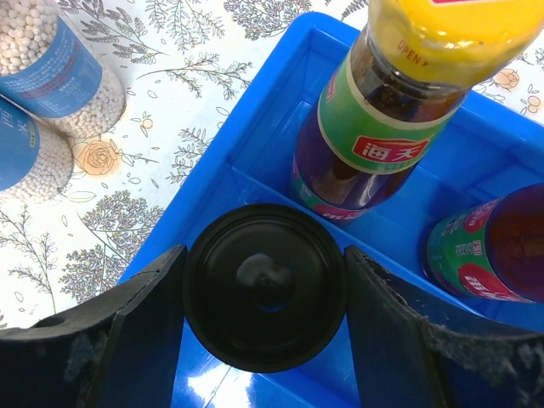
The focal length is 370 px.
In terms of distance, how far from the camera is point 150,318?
97mm

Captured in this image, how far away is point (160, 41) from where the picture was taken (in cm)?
28.4

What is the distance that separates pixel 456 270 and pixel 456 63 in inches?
6.10

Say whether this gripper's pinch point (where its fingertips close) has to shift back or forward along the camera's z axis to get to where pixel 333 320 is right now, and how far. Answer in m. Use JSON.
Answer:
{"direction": "back", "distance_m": 0.018}

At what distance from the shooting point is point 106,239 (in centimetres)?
25.6

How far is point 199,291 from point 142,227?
0.14 metres

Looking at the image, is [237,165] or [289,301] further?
[237,165]

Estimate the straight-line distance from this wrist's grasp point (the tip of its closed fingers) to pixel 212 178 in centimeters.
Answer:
4.9

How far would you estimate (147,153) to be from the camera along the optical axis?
267mm

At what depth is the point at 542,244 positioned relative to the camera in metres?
0.14

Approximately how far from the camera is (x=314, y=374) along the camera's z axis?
0.773 ft

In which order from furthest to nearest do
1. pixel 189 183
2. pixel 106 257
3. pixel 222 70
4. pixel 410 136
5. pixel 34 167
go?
1. pixel 222 70
2. pixel 106 257
3. pixel 34 167
4. pixel 189 183
5. pixel 410 136

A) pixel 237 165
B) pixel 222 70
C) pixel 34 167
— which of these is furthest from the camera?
pixel 222 70

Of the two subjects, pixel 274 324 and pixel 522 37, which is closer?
pixel 522 37

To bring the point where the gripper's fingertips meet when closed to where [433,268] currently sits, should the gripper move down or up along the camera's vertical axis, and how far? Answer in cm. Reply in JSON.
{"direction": "down", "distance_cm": 2.0}

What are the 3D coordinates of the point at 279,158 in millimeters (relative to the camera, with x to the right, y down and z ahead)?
(5, -32, 256)

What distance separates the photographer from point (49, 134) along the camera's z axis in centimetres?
24.2

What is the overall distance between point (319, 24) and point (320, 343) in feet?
0.51

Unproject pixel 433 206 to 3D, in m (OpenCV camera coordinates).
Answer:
(0.110, 0.002, 0.253)

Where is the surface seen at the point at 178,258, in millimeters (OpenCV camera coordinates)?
(-33, 19, 128)

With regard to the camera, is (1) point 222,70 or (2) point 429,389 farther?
(1) point 222,70

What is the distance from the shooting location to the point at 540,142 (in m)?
0.18

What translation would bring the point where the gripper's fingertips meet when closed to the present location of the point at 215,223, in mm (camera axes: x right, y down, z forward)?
(-18, -13, -14)

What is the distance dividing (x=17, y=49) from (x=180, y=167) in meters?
0.12

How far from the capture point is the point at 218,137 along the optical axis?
179 millimetres

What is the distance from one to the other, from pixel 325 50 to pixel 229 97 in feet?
0.32
